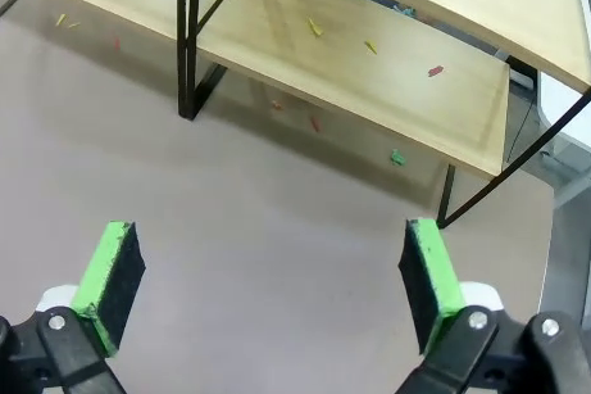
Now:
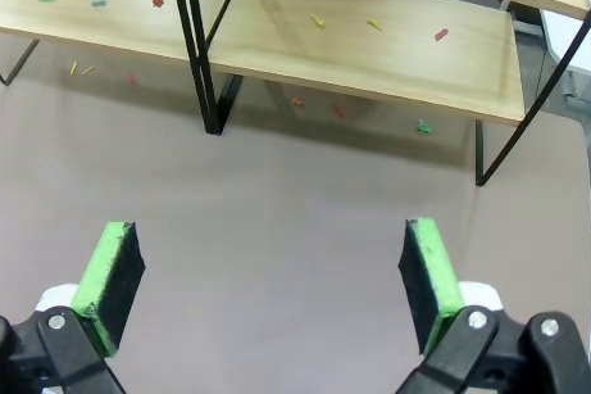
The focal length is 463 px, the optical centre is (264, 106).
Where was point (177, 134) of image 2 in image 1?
[149, 110]
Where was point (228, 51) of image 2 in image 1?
[218, 40]
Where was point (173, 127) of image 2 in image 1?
[147, 103]
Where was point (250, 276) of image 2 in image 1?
[191, 270]
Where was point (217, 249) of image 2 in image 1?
[164, 236]
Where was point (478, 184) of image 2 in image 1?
[438, 226]
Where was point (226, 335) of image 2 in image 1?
[155, 324]
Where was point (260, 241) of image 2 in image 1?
[209, 237]
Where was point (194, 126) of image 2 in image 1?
[168, 106]
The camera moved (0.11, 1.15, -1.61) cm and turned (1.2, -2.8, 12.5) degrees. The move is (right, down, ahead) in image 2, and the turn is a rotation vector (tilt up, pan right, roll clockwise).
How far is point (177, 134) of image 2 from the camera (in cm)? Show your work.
In image 1: (149, 110)
Lens distortion: small
Without the rotation = (149, 110) rotated by (-1.2, 2.8, -12.5) degrees = (177, 142)
Parallax in y = 142 - 134 = 8 px, too small to triangulate
Depth by eye ~ 68.4 cm
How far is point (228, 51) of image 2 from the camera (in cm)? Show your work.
In image 1: (218, 40)
Lens distortion: small
Without the rotation = (218, 40) rotated by (-1.2, 2.8, -12.5) degrees = (229, 59)
Parallax in y = 59 - 51 = 8 px, too small to triangulate
Depth by eye ~ 56.2 cm
